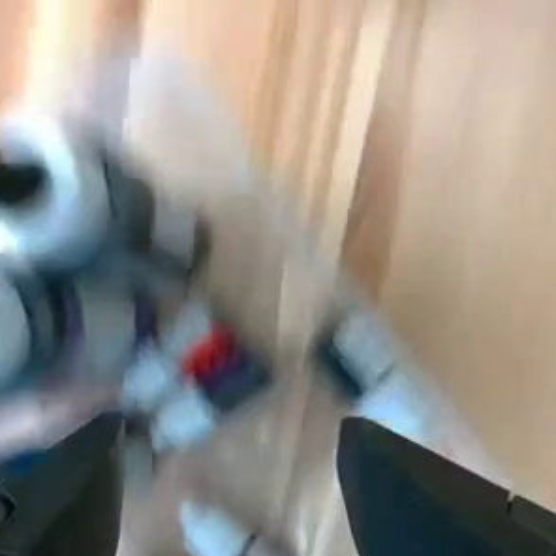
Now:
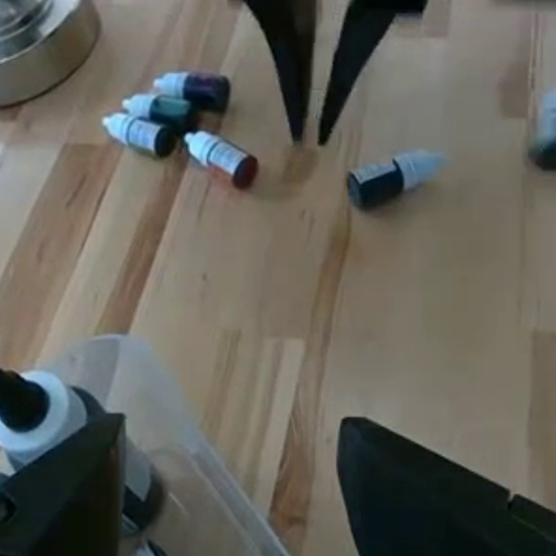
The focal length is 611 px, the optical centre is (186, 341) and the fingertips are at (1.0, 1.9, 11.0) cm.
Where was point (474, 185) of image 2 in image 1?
out of view
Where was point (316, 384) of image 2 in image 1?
[406, 69]
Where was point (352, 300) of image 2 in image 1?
out of view
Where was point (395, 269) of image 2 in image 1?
out of view
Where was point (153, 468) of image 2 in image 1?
[195, 210]
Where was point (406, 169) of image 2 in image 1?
out of view
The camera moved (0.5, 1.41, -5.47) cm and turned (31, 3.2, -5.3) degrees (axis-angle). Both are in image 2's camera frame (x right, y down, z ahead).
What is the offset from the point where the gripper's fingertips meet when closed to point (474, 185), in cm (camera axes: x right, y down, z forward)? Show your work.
In image 1: out of view, so can't triangulate
Depth by eye ≈ 30.5 cm
Right of the camera ≈ 14.5 cm
Down from the camera ≈ -7.9 cm
From the fingertips = (right, down, depth) − fingertips = (14.5, -7.9, 30.5) − (1.0, 1.9, 11.0) = (13.5, -9.8, 19.5) cm
If I closed now, would that point be between the fingertips? no
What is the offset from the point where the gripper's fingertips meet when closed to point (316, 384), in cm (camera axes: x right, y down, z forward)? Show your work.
In image 1: (406, 69)
Lens distortion: small
With the camera's turn undone = (406, 69) rotated by (-31, -3.2, 5.3) degrees = (361, 435)
Disparity in y = 435 − 384 = 51 px
Pixels from centre = 435 − 341 = 94 px
Depth = (focal length × move down − pixels from centre × move ahead) / disparity = (611 × 1.41 − 94 × (-5.47)) / 51 = (861.51 − (-514.18)) / 51 = 1375.69 / 51 = 27.0 cm
Right of the camera = (x − centre x) × depth / focal length = (316 − 186) × 27.0 / 611 = 5.7 cm
Down from the camera = (y − centre y) × depth / focal length = (384 − 341) × 27.0 / 611 = 1.9 cm
From the fingertips = (right, down, depth) − fingertips = (5.7, 1.9, 27.0) − (1.0, 1.9, 11.0) = (4.7, 0.0, 16.0) cm
If I closed now, would that point be between the fingertips? no
